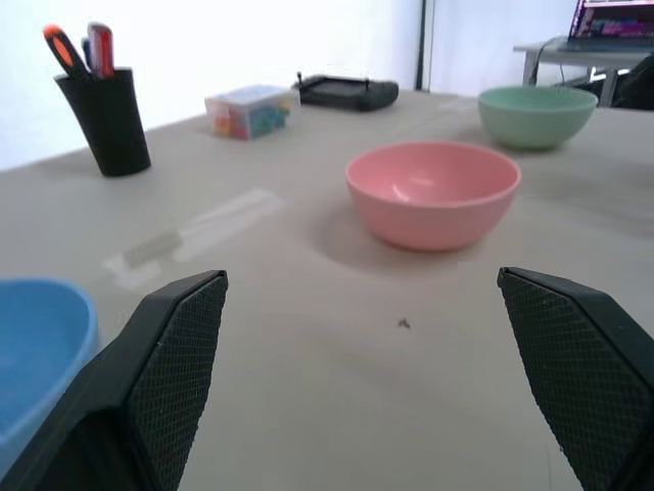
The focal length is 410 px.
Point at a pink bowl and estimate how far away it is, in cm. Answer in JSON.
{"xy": [423, 194], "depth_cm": 38.4}
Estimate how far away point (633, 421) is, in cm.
6.0
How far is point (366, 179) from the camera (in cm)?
36.5
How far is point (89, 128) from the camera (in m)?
0.512
